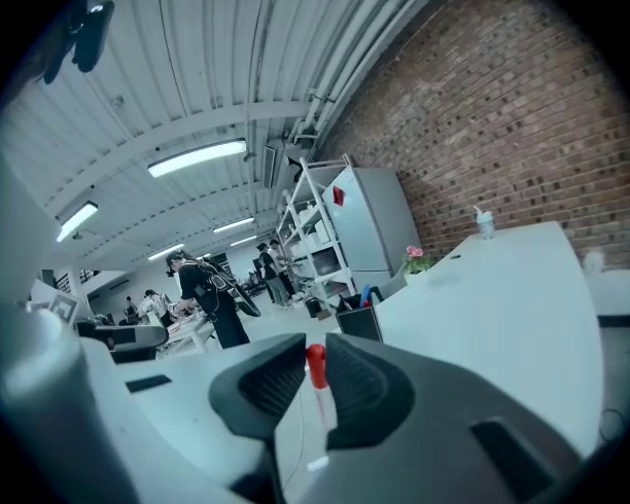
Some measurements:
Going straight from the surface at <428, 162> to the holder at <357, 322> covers 143 cm.
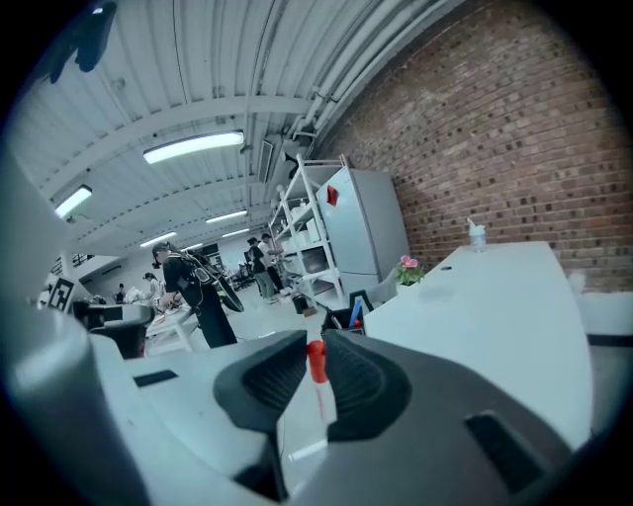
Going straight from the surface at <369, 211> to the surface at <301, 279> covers 182 cm.
